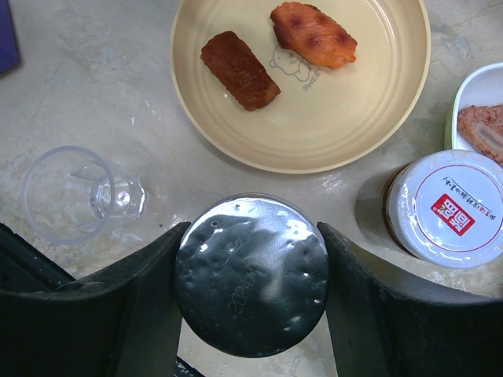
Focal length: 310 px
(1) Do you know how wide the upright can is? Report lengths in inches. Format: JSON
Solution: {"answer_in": 2.0}
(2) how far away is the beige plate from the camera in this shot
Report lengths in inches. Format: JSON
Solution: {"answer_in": 10.0}
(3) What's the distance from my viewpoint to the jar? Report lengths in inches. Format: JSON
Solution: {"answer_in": 6.1}
